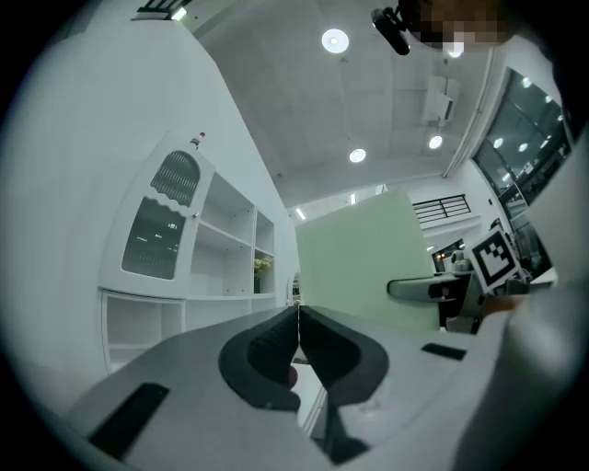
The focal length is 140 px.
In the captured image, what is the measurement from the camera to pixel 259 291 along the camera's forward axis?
1.008 m

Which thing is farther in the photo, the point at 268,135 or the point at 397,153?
the point at 397,153

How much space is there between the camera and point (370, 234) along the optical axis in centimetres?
22.6

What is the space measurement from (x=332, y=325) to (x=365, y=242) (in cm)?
18.9

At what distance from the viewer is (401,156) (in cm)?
448.4

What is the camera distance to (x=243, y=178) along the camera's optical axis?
1.326 meters

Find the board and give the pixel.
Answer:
(368, 262)

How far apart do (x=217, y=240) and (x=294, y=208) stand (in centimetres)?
578.3

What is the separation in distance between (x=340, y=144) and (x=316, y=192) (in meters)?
2.127

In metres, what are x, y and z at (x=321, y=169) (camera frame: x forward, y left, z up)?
(5.265, -1.040, 2.657)

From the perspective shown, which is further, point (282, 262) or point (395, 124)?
point (395, 124)

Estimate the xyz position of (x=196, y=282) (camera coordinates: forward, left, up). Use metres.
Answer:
(0.667, 0.565, -0.273)

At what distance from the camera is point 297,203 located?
5.939 metres

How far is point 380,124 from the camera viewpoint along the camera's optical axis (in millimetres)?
3483

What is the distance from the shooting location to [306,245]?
0.900 ft

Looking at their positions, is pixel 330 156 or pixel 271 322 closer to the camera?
pixel 271 322

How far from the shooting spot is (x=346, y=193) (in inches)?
227.41

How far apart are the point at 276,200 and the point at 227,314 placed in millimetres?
1657
